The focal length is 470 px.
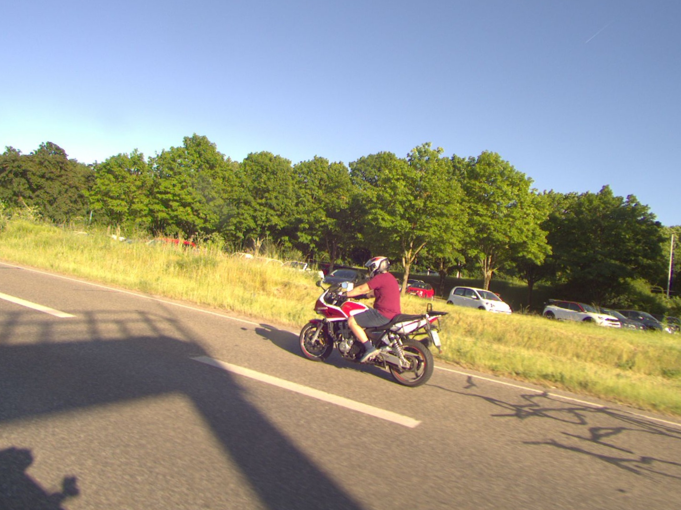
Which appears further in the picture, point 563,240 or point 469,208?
point 563,240

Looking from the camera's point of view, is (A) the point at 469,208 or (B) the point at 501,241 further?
(A) the point at 469,208

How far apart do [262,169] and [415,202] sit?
16646 mm

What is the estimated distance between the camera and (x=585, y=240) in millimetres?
45991

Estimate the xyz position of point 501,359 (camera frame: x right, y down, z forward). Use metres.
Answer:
(2.99, 1.88, 8.92)

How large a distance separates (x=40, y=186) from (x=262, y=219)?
38259 mm

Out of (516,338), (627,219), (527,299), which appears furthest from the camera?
(527,299)

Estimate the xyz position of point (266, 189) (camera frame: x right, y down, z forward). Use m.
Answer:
(-7.02, -5.96, 43.99)

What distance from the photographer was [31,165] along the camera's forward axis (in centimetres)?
6064

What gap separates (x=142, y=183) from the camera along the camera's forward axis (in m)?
51.1

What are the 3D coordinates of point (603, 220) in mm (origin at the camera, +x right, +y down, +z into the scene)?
(24691, -3072, 45473)

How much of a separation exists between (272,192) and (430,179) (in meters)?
17.3

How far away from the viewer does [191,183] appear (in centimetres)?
4966

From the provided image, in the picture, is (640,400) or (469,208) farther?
(469,208)

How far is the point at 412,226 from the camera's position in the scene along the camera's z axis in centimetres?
3593

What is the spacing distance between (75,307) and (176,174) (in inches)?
1639

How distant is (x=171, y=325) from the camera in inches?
332

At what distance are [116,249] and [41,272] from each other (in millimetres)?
6351

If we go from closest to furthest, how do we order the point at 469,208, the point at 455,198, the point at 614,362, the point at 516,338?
the point at 614,362 < the point at 516,338 < the point at 455,198 < the point at 469,208

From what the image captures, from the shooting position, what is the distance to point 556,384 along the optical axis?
7942 millimetres

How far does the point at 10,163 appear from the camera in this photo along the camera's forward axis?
5934cm

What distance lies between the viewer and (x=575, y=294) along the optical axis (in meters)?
50.3

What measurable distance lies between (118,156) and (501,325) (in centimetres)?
4908
